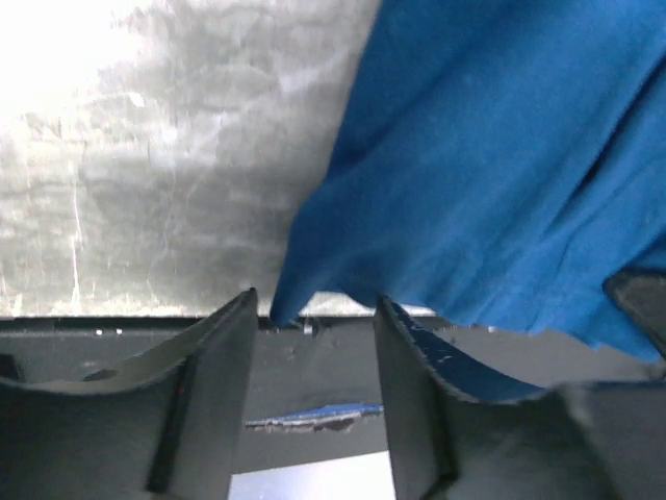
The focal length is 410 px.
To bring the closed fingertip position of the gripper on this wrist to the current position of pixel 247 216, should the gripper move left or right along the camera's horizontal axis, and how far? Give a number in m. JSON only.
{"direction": "left", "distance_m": 0.022}

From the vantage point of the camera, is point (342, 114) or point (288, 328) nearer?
point (342, 114)

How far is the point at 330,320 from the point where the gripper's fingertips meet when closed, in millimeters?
34

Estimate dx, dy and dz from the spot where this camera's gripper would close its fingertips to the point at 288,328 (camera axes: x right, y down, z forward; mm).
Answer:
(-12, 15, 26)

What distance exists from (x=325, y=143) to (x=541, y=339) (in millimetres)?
186

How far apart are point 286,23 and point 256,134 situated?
0.101 ft

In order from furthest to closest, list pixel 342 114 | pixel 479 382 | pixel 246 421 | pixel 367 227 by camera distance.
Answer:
pixel 246 421 > pixel 367 227 > pixel 342 114 > pixel 479 382

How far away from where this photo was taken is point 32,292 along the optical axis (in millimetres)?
133

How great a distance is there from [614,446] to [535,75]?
12.5 centimetres

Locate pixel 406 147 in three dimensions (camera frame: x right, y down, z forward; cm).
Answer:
(2.4, -3.4, 13.0)

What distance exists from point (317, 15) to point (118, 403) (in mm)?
98

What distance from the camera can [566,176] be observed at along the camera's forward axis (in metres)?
0.150

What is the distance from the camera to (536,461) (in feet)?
0.124

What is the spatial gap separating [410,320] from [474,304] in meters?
0.072

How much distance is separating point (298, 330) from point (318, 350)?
0.019 metres

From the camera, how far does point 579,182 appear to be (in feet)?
0.508

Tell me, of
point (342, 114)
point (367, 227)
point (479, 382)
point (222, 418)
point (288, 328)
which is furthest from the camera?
point (288, 328)

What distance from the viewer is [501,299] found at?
18.1 centimetres

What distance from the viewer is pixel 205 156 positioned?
4.70 inches

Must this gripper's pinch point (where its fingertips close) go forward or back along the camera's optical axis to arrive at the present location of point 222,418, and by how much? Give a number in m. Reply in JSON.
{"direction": "back", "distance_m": 0.048}

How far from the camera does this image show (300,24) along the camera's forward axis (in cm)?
10.4

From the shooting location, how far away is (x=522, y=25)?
11.5 cm

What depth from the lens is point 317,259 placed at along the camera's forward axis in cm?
14.5

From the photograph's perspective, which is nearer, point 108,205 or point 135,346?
point 108,205

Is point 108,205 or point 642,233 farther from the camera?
point 642,233

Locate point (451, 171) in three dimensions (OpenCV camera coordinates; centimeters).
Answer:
(4.1, -2.8, 13.8)

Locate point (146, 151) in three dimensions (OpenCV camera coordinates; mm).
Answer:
(-52, -28, 114)
